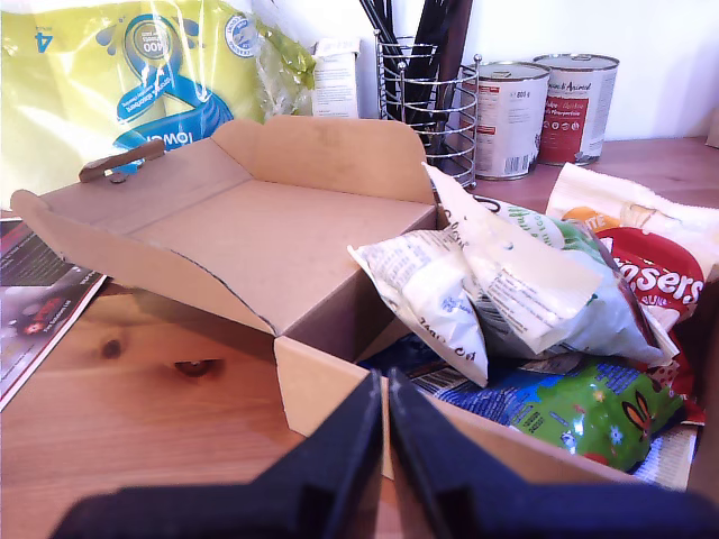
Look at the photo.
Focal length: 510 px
Which is more close to camera, point <38, 249> or point <572, 444>?
Point <572, 444>
Pick the nearer of point <89, 258> and point <611, 409>.
Point <611, 409>
is the camera less than 10 centimeters away from point <490, 233>
True or false?
False
Need depth of point <698, 79> from the camera. Answer in centimetres.
~68.6 centimeters
camera to point <7, 350> distance pls
Answer in centimetres.
~36.7 centimeters
How much is the distance from point <490, 233> to point <7, 350>? Answer in centimetres.
~34.8 centimeters
Tell me how far it is between point <572, 444> and point <611, 409>. Answer in centimetres.
~3.2 centimeters
